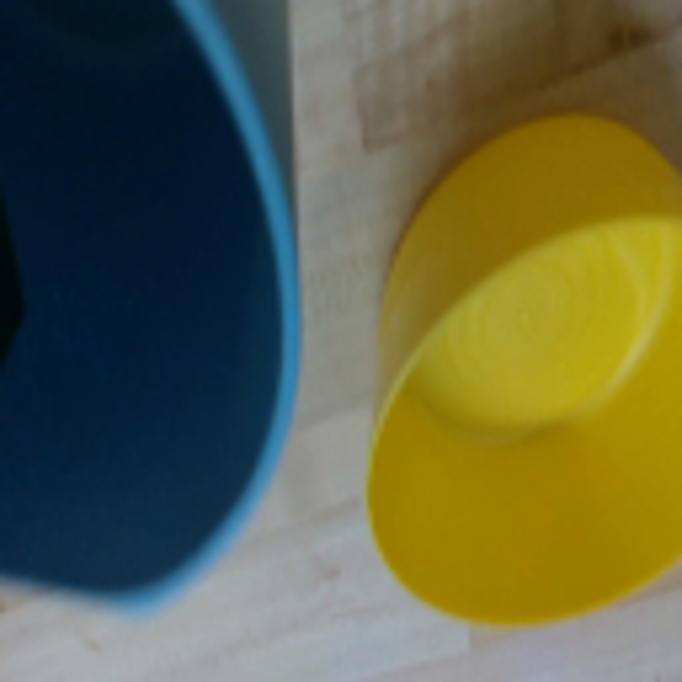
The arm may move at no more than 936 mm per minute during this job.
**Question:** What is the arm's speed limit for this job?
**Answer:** 936 mm per minute

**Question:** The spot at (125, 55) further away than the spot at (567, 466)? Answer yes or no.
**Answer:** no

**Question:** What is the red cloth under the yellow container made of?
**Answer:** There is no red cloth under it; the yellow container is on a pale wooden surface.

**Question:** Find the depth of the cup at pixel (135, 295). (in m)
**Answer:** 0.115 m

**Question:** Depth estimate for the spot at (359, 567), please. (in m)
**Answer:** 0.276 m

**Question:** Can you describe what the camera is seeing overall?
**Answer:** A yellow cup-like container sits on a pale wooden surface with its open end showing, so its inside is visible. On the left is part of a dark blue object with a lighter blue curved rim, cut off by the edge of the photo. The picture is somewhat blurry.

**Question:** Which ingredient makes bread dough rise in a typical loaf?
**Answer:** Yeast

